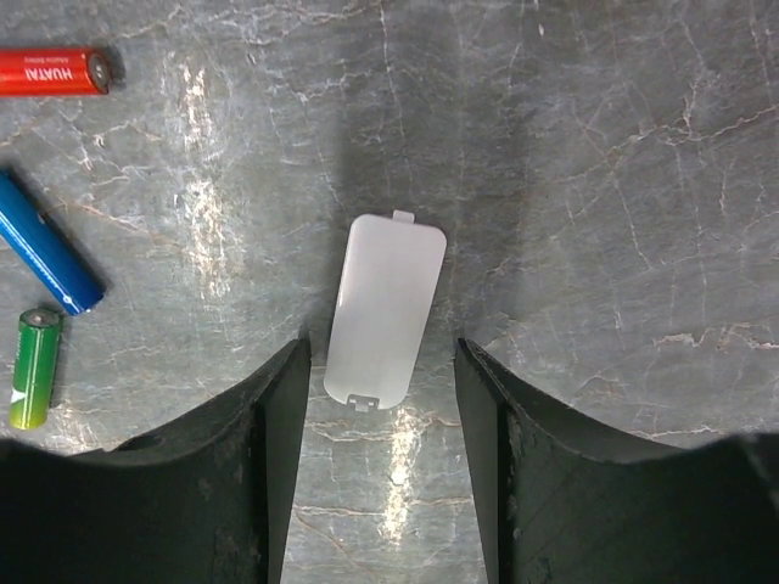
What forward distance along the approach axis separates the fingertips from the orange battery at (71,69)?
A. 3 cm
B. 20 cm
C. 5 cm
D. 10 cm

A

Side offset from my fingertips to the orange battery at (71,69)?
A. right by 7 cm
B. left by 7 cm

B

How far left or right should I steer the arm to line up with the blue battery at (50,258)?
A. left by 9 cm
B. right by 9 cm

A

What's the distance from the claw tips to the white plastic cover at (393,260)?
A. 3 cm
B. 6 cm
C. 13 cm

A

